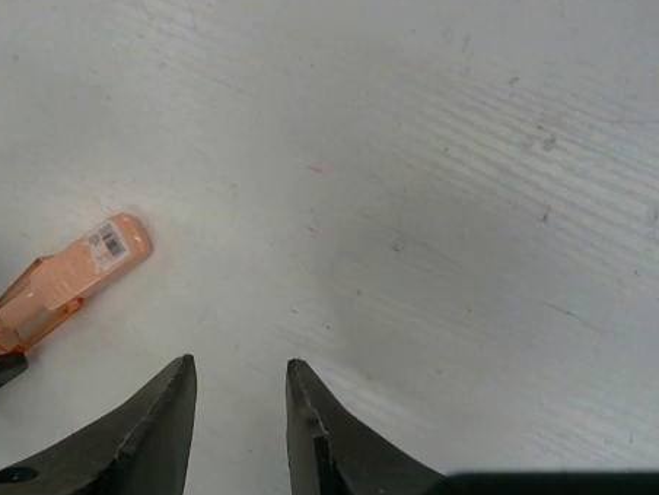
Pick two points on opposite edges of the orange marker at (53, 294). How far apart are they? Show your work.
Physical span ≈ 2.6 cm
Edges: (31, 265), (69, 315)
Span in pixels = √((69 - 31)² + (315 - 265)²) = 63 px
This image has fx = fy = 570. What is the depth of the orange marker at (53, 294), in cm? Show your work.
Distance from the camera = focal length × physical span / span in pixels = 570 × 2.6 / 63 = 23.5 cm
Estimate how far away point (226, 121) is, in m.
0.214
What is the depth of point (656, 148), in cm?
16.8
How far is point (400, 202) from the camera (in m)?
0.197
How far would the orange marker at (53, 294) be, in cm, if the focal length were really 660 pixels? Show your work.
Distance from the camera = focal length × physical span / span in pixels = 660 × 2.6 / 63 = 27.2 cm
